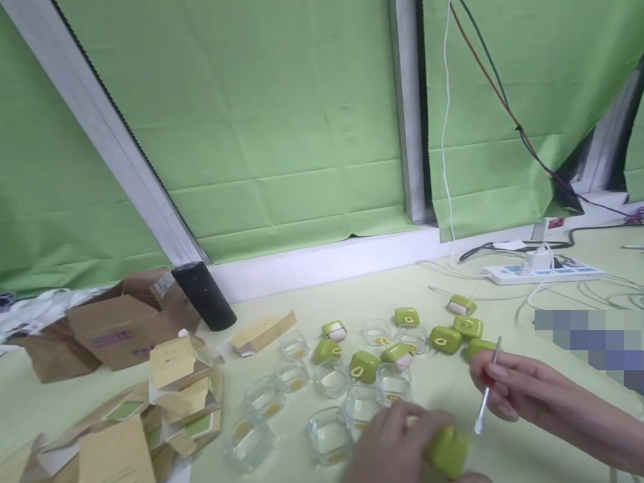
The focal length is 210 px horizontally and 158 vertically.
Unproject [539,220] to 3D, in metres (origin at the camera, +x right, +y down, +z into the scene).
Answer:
(0.753, -0.097, 0.708)

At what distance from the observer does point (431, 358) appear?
0.36m

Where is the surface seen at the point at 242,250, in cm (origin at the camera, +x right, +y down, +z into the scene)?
(-25.0, 3.6, 69.4)

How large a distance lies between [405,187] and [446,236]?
0.25 meters

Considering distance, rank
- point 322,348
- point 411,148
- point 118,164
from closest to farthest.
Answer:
point 322,348, point 118,164, point 411,148

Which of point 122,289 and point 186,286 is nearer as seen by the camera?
point 186,286

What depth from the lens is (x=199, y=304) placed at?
1.664ft

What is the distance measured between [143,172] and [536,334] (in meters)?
0.95

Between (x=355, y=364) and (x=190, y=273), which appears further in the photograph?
(x=190, y=273)

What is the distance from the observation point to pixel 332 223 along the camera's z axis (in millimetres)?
705

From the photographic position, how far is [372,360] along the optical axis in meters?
0.33

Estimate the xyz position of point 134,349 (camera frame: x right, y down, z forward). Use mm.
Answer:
(-387, 297, 467)

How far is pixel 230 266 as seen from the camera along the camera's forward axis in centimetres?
63.7

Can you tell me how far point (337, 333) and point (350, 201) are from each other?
1.599 feet

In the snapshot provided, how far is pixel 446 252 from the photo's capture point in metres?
0.70

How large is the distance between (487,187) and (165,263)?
108.9 cm

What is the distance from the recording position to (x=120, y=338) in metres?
0.45

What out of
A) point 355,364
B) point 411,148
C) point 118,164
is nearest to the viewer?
point 355,364

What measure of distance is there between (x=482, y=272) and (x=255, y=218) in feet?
2.24

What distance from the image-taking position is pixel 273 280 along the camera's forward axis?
0.66 metres

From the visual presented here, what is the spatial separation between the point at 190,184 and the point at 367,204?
514mm

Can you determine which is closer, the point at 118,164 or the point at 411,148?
the point at 118,164

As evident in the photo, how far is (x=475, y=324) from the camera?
367mm
